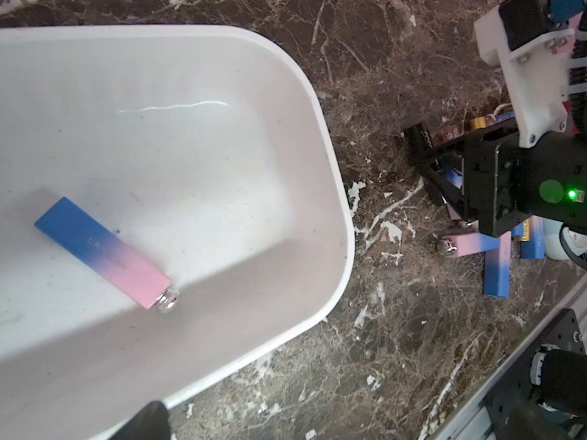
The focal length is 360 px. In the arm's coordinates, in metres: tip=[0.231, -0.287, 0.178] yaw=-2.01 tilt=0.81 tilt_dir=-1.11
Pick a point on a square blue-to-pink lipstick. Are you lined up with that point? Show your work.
Square blue-to-pink lipstick: pixel (103, 245)
Spot straight below the gripper: (223, 346)
Offset right in the picture: about -0.057 m
Offset up in the picture: about 0.049 m
Picture right, in the arm's axes = (cos(yaw), sin(yaw)) = (cos(-2.01), sin(-2.01)) = (-0.425, -0.905)
Picture up, in the arm's axes = (-sin(yaw), cos(yaw)) = (0.905, -0.425)
Move = offset right * picture right + offset up * picture up = -0.057 * (-0.425, -0.905) + 0.049 * (0.905, -0.425) = (0.069, 0.031) m
Target = tip + move = (0.231, -0.287) + (0.069, 0.031) = (0.300, -0.256) m
Length of the move = sqrt(0.069^2 + 0.031^2) = 0.076 m
Lined up (within 0.02 m)? 0.076 >= 0.02, so no
